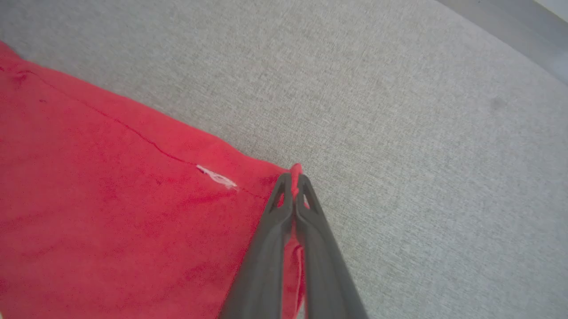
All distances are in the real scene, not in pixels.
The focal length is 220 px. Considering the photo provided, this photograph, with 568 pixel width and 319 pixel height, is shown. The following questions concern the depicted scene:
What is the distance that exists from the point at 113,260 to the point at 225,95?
4.52 inches

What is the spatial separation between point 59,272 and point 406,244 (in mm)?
202

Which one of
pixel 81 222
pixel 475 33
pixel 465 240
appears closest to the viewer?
pixel 81 222

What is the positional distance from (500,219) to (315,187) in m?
0.14

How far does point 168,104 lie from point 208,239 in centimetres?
8.7

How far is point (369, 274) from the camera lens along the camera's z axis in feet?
0.44

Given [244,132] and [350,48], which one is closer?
[244,132]

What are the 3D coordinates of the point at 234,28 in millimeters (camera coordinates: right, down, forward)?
(-36, -93, 155)

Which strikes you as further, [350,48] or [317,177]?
[350,48]

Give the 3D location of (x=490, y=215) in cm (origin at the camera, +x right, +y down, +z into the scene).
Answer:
(14.8, 4.1, 15.3)

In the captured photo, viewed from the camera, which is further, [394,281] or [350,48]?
[350,48]

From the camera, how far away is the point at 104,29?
0.14 meters

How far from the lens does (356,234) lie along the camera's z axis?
138mm

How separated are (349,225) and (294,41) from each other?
134mm

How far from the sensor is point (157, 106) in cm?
13.8

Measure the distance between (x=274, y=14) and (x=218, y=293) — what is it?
0.19 metres

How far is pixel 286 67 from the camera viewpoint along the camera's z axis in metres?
0.15

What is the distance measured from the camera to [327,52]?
162 millimetres

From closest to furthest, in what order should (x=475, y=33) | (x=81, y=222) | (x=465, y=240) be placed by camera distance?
(x=81, y=222), (x=465, y=240), (x=475, y=33)

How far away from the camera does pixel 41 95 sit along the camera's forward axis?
12.3 centimetres

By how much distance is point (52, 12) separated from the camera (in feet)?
0.46

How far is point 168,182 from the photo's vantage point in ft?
0.41

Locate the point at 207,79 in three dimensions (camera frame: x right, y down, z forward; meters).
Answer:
(-0.051, -0.052, 0.145)
